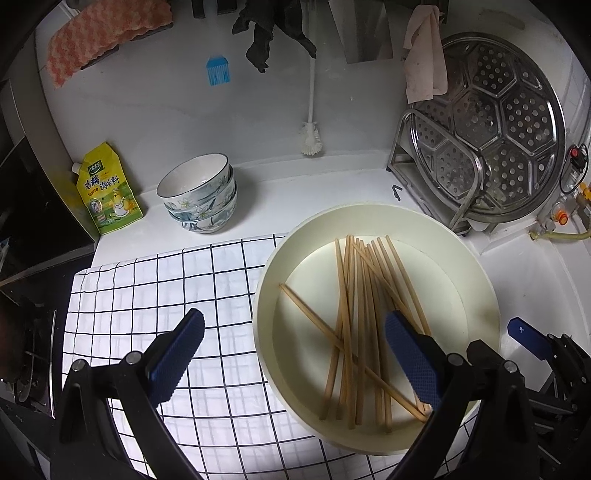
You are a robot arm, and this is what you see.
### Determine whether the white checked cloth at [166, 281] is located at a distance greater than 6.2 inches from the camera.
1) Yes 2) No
1

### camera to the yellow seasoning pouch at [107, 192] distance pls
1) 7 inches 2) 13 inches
2

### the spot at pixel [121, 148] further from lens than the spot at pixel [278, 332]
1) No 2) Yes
2

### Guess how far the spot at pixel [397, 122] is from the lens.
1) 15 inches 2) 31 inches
1

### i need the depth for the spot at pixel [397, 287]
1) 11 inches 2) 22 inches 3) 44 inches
1

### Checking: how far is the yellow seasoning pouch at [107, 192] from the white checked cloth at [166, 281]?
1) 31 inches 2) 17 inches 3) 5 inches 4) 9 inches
4

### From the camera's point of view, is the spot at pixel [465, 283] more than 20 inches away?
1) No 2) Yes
1

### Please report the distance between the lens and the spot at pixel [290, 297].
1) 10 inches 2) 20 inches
1

